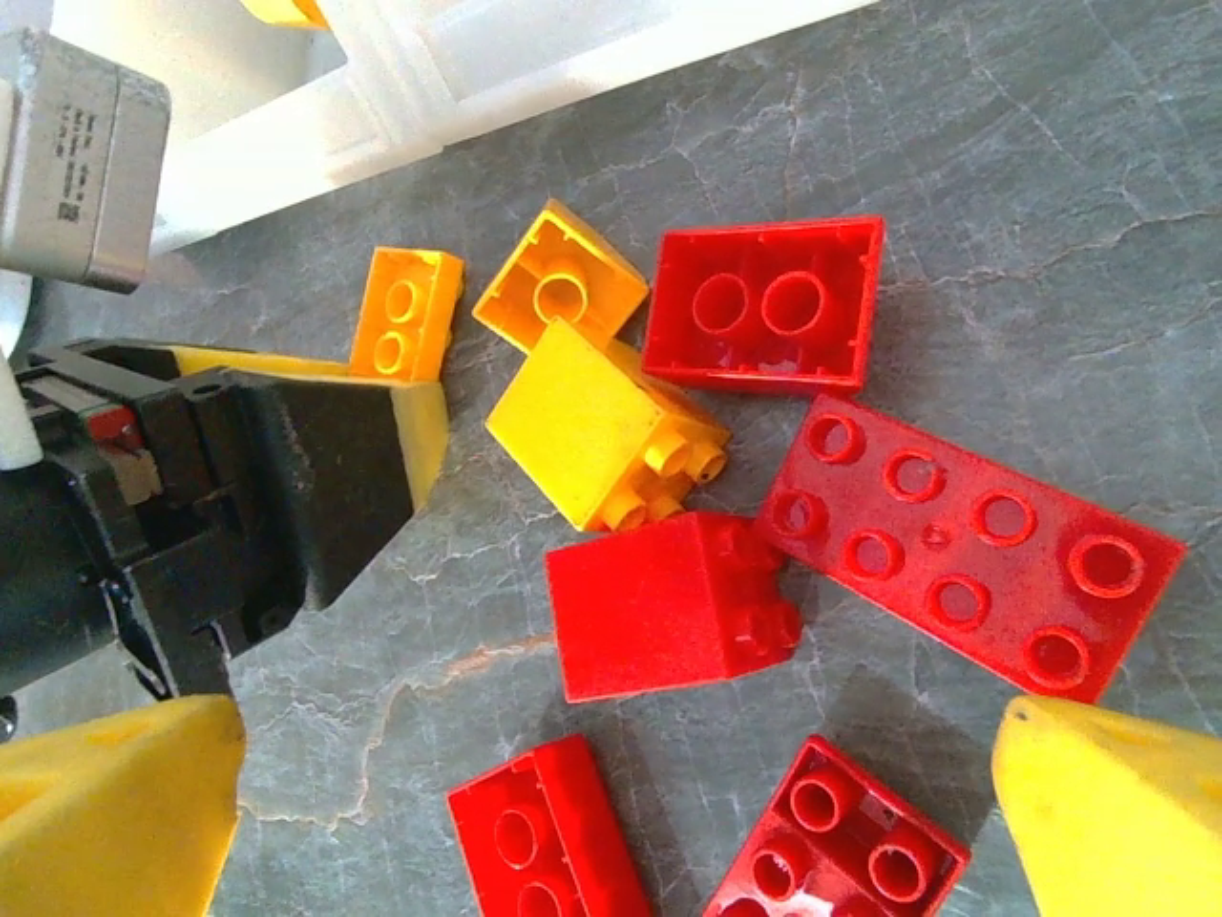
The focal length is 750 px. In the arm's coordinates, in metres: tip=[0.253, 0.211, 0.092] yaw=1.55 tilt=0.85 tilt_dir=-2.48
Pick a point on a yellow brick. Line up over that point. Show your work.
Yellow brick: pixel (608, 440)
Going straight down, the gripper lands at: (837, 672)
Offset right in the picture ≈ -0.035 m
Offset up in the picture ≈ 0.048 m
Picture right, in the arm's axes = (cos(yaw), sin(yaw)) = (cos(1.55), sin(1.55)) = (0.021, 1.000)
Picture up, in the arm's axes = (-sin(yaw), cos(yaw)) = (-1.000, 0.021)
Move = offset right × picture right + offset up × picture up = -0.035 × (0.021, 1.000) + 0.048 × (-1.000, 0.021) = (-0.049, -0.034) m
Target = tip + move = (0.253, 0.211) + (-0.049, -0.034) = (0.204, 0.177) m
Distance to move = √((-0.049)² + (-0.034)²) = 0.060 m
Lined up already (within 0.02 m)? 0.060 ≥ 0.02, so no
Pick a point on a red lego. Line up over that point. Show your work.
Red lego: pixel (673, 602)
Going straight down, the gripper lands at: (837, 672)
Offset right in the picture ≈ -0.020 m
Offset up in the picture ≈ 0.015 m
Picture right, in the arm's axes = (cos(yaw), sin(yaw)) = (cos(1.55), sin(1.55)) = (0.021, 1.000)
Picture up, in the arm's axes = (-sin(yaw), cos(yaw)) = (-1.000, 0.021)
Move = offset right × picture right + offset up × picture up = -0.020 × (0.021, 1.000) + 0.015 × (-1.000, 0.021) = (-0.015, -0.020) m
Target = tip + move = (0.253, 0.211) + (-0.015, -0.020) = (0.238, 0.191) m
Distance to move = √((-0.015)² + (-0.020)²) = 0.025 m
Lined up already (within 0.02 m)? 0.025 ≥ 0.02, so no
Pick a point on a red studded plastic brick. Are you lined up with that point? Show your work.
Red studded plastic brick: pixel (1028, 577)
Going straight down, the gripper lands at: (837, 672)
Offset right in the picture ≈ 0.040 m
Offset up in the picture ≈ 0.020 m
Picture right, in the arm's axes = (cos(yaw), sin(yaw)) = (cos(1.55), sin(1.55)) = (0.021, 1.000)
Picture up, in the arm's axes = (-sin(yaw), cos(yaw)) = (-1.000, 0.021)
Move = offset right × picture right + offset up × picture up = 0.040 × (0.021, 1.000) + 0.020 × (-1.000, 0.021) = (-0.019, 0.040) m
Target = tip + move = (0.253, 0.211) + (-0.019, 0.040) = (0.234, 0.251) m
Distance to move = √((-0.019)² + 0.040²) = 0.044 m
Lined up (within 0.02 m)? 0.044 ≥ 0.02, so no
